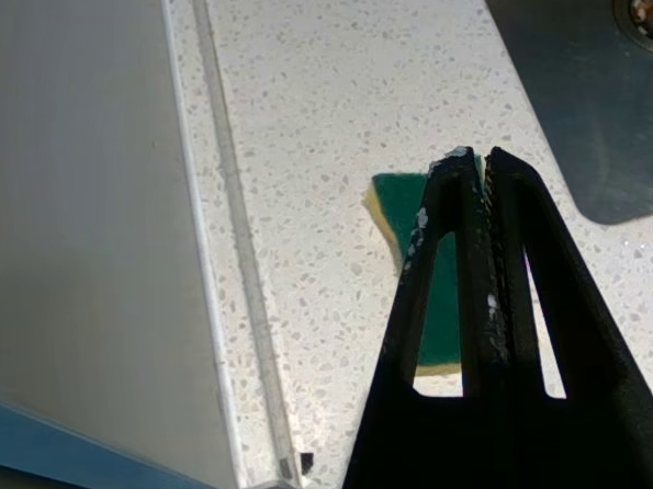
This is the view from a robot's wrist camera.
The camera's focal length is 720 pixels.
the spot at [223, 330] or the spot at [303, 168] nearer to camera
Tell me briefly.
The spot at [223, 330] is closest.
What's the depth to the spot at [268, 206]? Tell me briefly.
I'd say 35.3 centimetres.
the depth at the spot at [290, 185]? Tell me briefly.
That's 35.5 centimetres.
